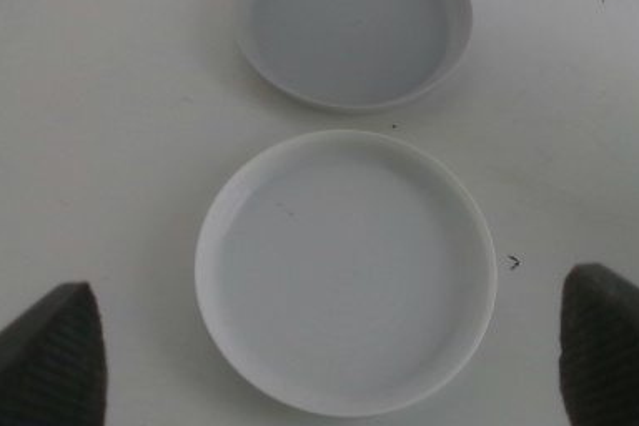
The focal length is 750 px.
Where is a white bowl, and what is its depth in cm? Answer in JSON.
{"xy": [346, 267], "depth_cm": 49.1}
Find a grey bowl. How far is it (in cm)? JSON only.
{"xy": [355, 14], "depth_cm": 63.7}
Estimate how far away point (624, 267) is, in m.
0.50
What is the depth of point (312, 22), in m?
0.63
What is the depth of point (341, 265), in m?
0.49
